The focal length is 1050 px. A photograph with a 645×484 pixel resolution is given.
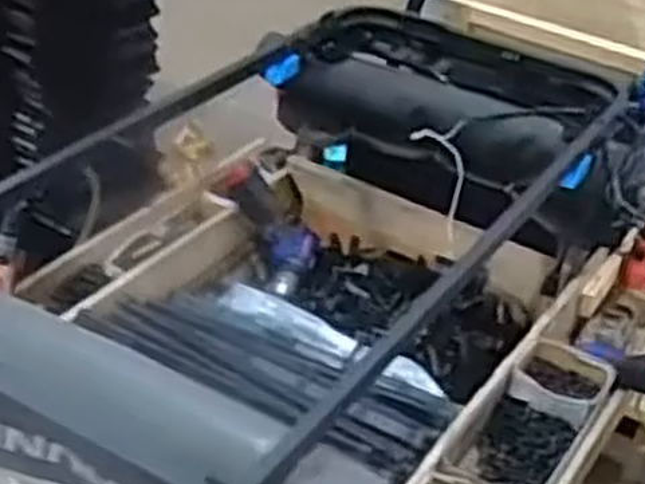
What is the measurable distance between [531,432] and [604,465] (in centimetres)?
88.2

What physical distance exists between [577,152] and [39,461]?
31.15 inches

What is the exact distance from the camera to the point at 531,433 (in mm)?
1339

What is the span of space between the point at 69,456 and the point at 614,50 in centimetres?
140.7

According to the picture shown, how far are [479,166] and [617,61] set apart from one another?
57.4cm

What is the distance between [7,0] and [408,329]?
1.465 m

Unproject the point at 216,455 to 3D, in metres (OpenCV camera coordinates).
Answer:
(-0.104, 0.210, 1.028)

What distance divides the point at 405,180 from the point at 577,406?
57.6 cm

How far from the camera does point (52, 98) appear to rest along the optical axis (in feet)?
7.971

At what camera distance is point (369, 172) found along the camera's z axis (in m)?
1.841

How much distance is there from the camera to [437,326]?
1.575 meters

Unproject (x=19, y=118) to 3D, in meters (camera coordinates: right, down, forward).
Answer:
(-0.662, -0.267, 2.353)

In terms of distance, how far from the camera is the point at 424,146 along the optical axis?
162.7 cm

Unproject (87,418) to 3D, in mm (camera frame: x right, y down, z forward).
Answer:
(-231, 175, 1035)

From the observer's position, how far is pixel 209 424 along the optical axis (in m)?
1.083

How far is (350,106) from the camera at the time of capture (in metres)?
1.678

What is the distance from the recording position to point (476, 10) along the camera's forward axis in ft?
6.886

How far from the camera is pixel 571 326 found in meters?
1.588
